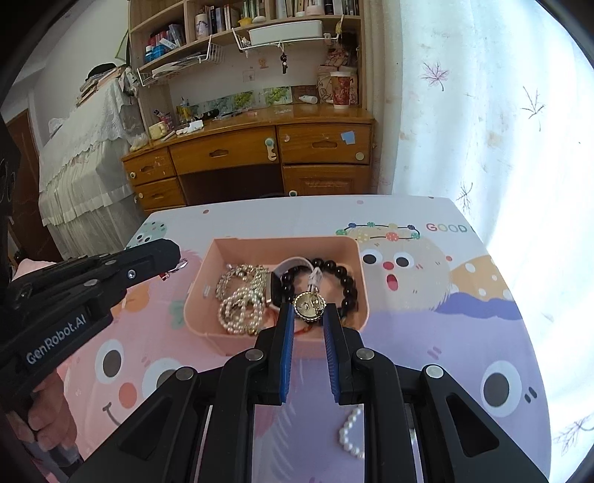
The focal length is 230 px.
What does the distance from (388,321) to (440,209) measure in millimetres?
269

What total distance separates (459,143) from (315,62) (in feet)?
3.36

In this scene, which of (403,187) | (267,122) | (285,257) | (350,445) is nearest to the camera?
(350,445)

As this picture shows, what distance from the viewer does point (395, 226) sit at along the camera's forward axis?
1.125 feet

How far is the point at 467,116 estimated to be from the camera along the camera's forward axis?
0.952 ft

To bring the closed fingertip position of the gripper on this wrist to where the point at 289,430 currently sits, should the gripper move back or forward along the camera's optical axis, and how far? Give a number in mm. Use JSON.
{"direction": "forward", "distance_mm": 28}

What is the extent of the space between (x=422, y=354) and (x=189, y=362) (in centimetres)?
24.8

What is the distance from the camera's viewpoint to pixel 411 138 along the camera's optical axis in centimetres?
40.3

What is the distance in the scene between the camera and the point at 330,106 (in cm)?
88.0

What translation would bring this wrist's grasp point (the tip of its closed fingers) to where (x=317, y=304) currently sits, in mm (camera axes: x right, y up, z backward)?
(5, 8, -1)

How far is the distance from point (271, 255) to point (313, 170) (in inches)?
25.25

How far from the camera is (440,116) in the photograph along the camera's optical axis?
1.125 ft

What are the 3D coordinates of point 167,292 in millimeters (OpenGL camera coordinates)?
(-197, -53, -278)

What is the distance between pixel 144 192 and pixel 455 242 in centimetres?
129.9

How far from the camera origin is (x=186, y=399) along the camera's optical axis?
5.5 centimetres

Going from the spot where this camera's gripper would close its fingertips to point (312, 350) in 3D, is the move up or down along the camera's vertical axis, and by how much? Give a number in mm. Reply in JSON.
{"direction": "down", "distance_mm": 47}

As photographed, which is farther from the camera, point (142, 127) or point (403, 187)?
point (142, 127)

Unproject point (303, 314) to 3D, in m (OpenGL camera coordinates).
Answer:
(-0.002, -0.034, -0.128)

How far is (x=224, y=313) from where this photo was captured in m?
0.24

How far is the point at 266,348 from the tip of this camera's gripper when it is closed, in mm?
45

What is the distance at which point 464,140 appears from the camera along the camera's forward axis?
1.034 ft

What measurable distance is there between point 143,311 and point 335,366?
0.30 meters

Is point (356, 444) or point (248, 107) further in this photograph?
point (248, 107)

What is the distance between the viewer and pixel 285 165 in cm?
83.1

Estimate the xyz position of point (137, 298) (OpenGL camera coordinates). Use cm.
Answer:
(-25.7, -6.5, -27.1)

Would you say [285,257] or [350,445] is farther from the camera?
[285,257]

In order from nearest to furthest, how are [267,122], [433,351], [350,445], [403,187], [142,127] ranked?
[350,445] → [433,351] → [403,187] → [267,122] → [142,127]
